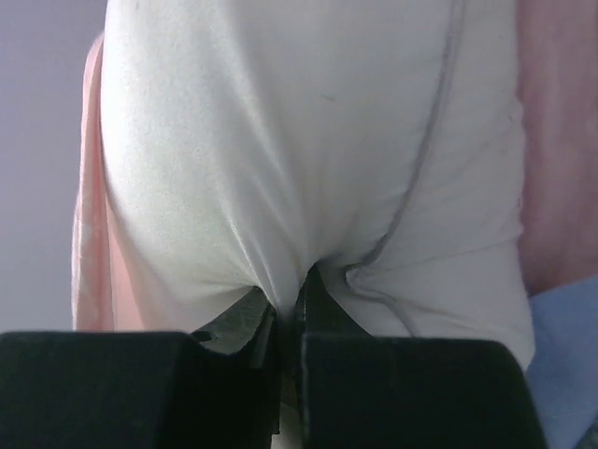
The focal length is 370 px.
Prompt: How do the pillow at (x=280, y=140) and pixel (x=397, y=256) compare, which is closer to the camera?
(1) pixel (x=397, y=256)
(2) the pillow at (x=280, y=140)
Response: 2

Prompt: How much more distant from the viewpoint is pixel (x=261, y=129) than pixel (x=260, y=352)?
(1) 3 centimeters
(2) 6 centimeters
Response: 2

Prompt: distance camera pixel (x=368, y=268)
(1) 25 centimeters
(2) 14 centimeters
Response: 2

Prompt: distance camera pixel (x=278, y=194)
(1) 12 centimeters
(2) 43 centimeters
(3) 23 centimeters
Response: 1

Prompt: How far does pixel (x=344, y=183) sit from the pillow at (x=280, y=140)? A rough figure will do.
Response: 3 centimeters.

Prompt: Estimate the distance from the camera to pixel (x=344, y=183).
(1) 26 centimeters
(2) 13 centimeters
(3) 7 centimeters
(4) 3 centimeters
Response: 2

